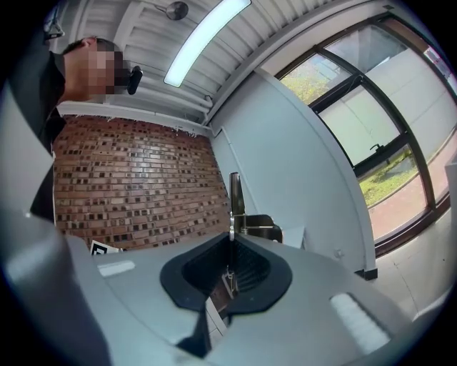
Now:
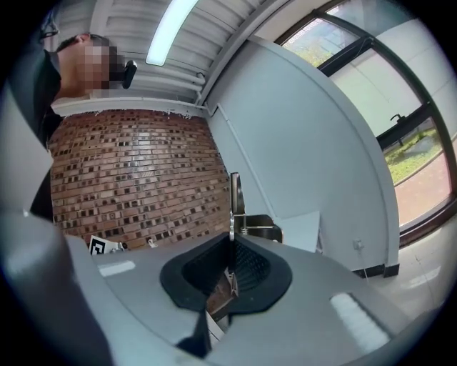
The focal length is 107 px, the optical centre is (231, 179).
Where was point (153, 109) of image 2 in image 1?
[163, 124]
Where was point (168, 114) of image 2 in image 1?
[177, 130]
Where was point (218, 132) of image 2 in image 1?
[220, 152]
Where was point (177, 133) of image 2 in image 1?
[184, 150]
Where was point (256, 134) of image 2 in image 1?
[255, 159]
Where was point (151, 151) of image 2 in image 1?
[160, 164]
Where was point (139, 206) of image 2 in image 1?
[148, 215]
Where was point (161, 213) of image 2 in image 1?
[168, 222]
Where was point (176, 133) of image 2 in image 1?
[183, 150]
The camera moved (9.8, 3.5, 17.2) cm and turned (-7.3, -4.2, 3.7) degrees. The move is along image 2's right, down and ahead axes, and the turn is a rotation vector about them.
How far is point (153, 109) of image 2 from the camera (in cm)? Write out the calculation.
Match in image 1: (163, 124)
Lens distortion: too large to triangulate
Depth by eye ~ 111.3 cm
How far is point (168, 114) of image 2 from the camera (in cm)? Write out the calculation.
Match in image 1: (177, 130)
Lens distortion: too large to triangulate
Depth by eye ~ 122.9 cm
